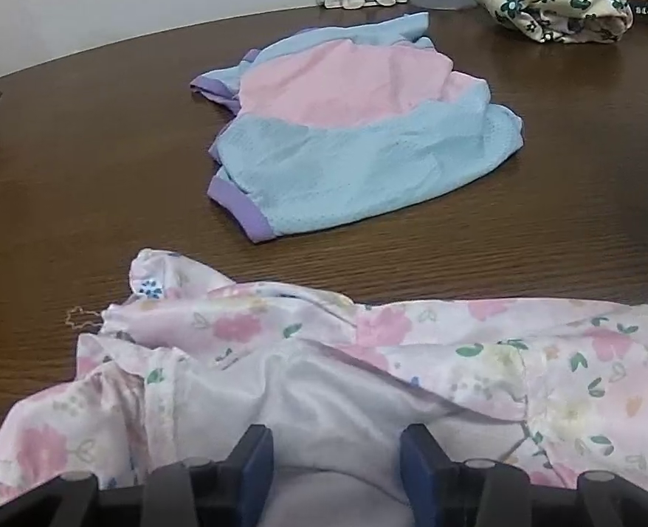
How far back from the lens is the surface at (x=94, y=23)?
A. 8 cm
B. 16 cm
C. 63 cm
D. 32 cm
C. 63 cm
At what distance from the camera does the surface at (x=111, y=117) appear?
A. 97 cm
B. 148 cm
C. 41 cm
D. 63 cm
C. 41 cm
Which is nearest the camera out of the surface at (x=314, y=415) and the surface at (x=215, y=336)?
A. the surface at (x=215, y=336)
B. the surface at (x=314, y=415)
B. the surface at (x=314, y=415)
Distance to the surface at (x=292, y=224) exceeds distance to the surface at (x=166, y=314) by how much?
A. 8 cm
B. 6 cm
A. 8 cm
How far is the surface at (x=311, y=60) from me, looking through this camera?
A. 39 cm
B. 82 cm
A. 39 cm
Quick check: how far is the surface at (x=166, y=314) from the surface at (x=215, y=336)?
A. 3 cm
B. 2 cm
B. 2 cm
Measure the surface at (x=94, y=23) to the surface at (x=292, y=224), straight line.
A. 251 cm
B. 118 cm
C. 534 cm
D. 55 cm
D. 55 cm
